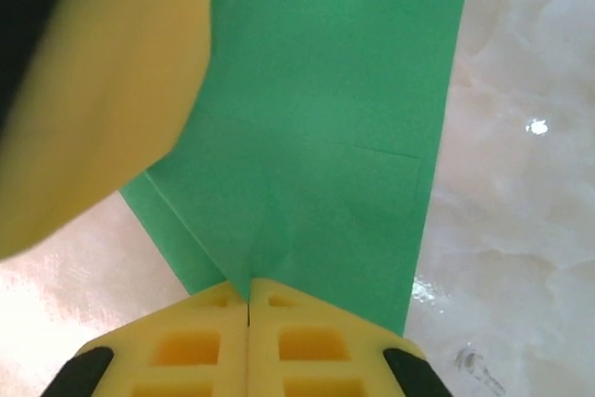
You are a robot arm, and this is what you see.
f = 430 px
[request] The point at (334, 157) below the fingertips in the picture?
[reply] No.
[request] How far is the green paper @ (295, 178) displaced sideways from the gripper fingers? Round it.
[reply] It's 1 centimetre right.
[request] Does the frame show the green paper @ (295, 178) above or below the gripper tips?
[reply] In the frame, the green paper @ (295, 178) is above the gripper tips.
